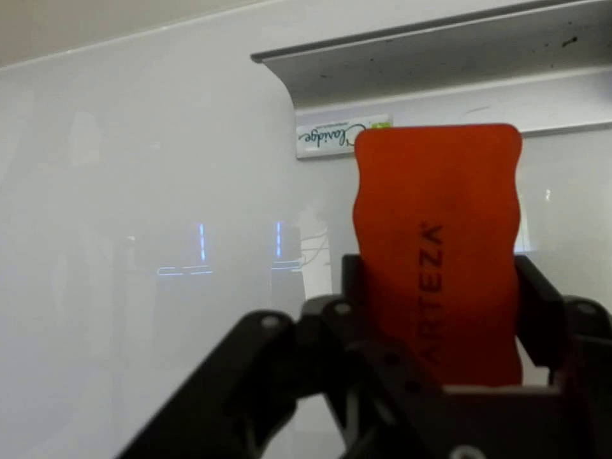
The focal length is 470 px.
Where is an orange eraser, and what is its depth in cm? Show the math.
Position in the image: (435, 212)
Edge pixels: (361, 255), (512, 255)
Apparent span = 512 − 361 = 151 px
Real span ≈ 4.8 cm
Depth = focal length × real span / apparent span = 470 × 4.8 / 151 = 14.9 cm
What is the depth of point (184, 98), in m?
0.27
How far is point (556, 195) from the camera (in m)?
0.21
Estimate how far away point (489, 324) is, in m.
0.15
